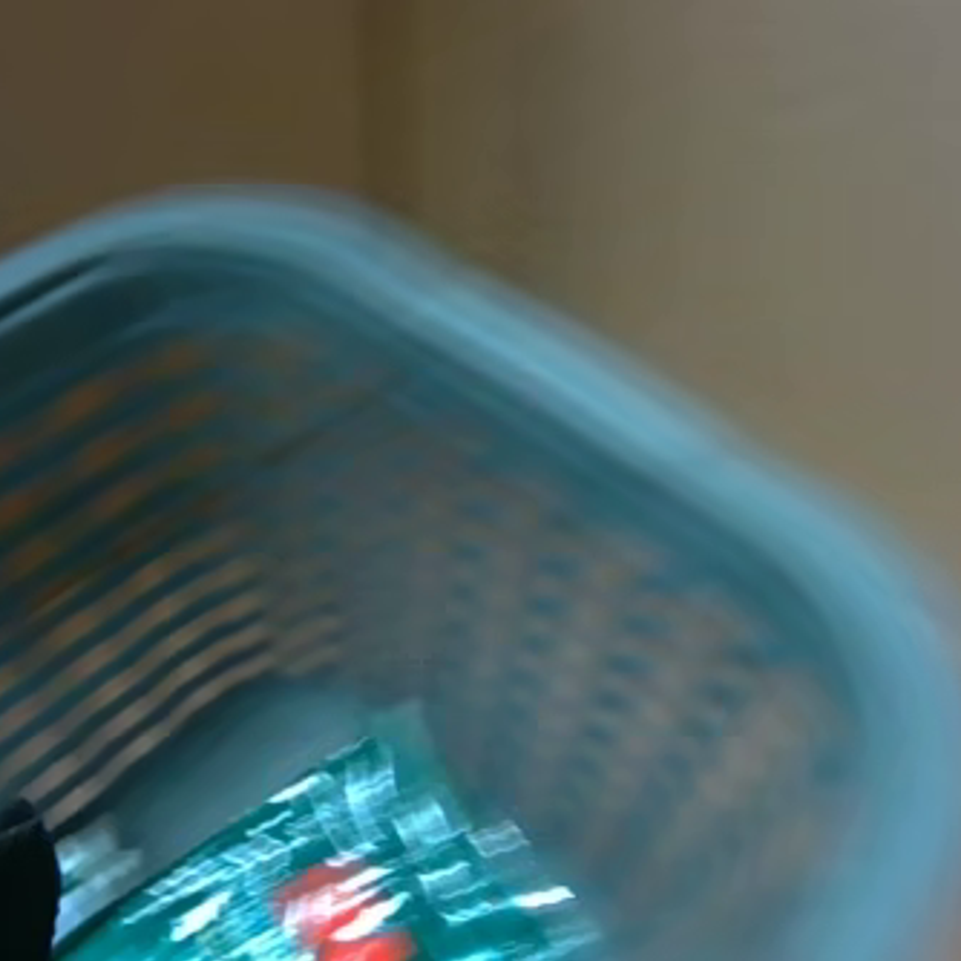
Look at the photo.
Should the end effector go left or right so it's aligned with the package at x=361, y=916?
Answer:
Left
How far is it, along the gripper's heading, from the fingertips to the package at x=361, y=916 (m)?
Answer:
0.214 metres
